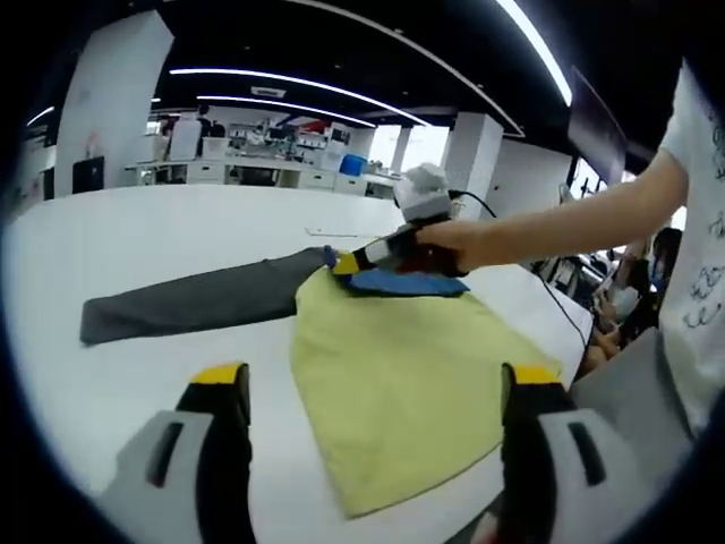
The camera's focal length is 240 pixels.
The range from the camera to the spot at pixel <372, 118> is 6.37m.
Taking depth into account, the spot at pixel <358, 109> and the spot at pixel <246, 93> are 3.34m apart.
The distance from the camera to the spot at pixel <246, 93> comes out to 4.53m.
